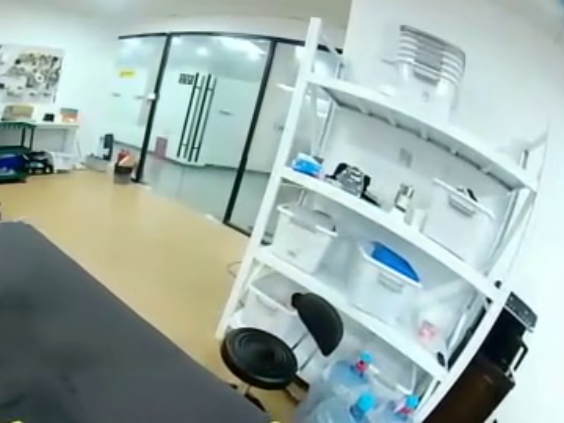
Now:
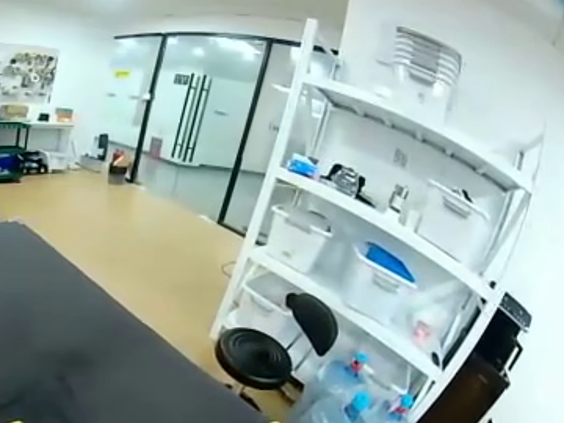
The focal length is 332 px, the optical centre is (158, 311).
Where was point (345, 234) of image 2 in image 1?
[350, 233]
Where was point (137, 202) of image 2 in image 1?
[142, 202]
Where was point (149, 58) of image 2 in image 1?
[154, 58]
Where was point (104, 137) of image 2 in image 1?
[109, 137]
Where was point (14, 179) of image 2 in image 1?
[20, 179]
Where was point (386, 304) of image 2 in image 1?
[391, 304]
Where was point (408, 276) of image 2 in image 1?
[413, 276]
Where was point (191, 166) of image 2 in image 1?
[197, 166]
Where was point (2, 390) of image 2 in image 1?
[6, 389]
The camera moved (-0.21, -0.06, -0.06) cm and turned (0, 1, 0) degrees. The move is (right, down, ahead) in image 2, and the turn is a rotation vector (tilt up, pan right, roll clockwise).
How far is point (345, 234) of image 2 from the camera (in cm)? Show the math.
Match in image 1: (350, 233)
Lens distortion: too large to triangulate
Depth ≈ 153.3 cm
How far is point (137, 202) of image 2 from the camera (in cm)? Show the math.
Match in image 1: (142, 202)
Lens distortion: small
Without the rotation = (142, 202) rotated by (0, -1, 0) degrees = (136, 202)
Shift in x = 136 − 137 = -1 px, too small to triangulate
Depth ≈ 356.9 cm
